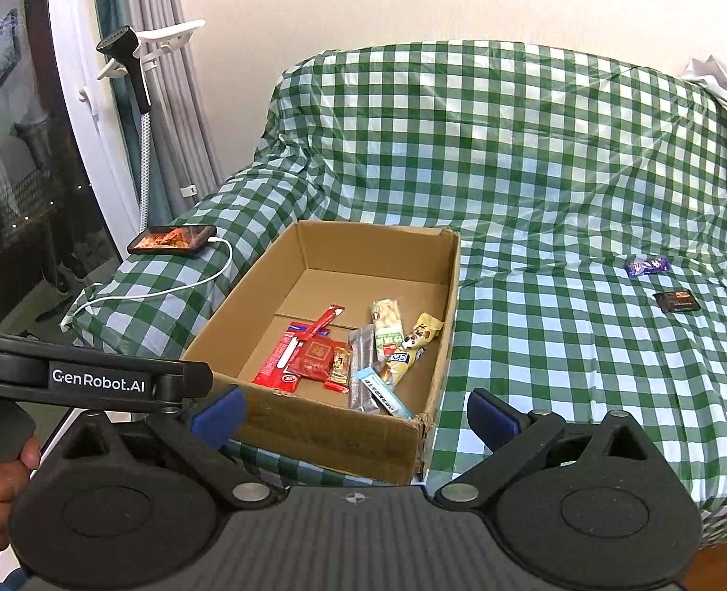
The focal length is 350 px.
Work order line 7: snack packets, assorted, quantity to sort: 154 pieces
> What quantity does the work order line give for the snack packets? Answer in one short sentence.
The quantity given is 154 pieces.
> Estimate how far from the lens point [79, 303] is. In cm, please.
39.5 cm.
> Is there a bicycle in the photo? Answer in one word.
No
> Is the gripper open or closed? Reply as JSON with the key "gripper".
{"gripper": "open"}
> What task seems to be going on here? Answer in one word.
Packing
> Tell me how far into the scene the purple packet seen at [649, 266] sits, measured from the camera. In cm, please.
57.8 cm.
